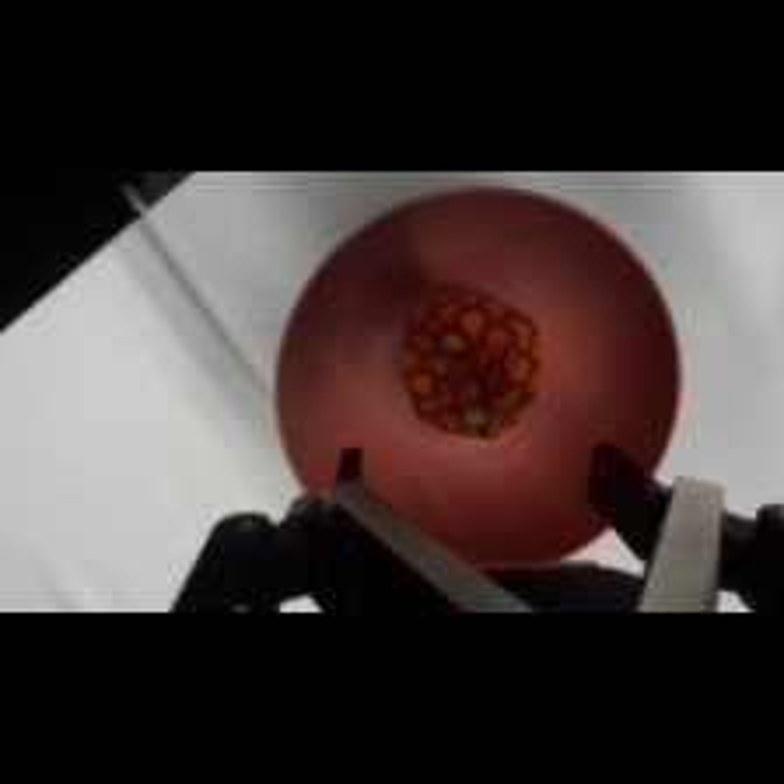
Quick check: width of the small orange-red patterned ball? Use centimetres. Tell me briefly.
7.2 cm wide.
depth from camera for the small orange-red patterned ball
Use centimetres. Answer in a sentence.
It's roughly 22.6 cm from the lens.
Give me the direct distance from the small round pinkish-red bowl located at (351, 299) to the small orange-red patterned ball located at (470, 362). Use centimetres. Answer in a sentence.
I get 7.1 cm.
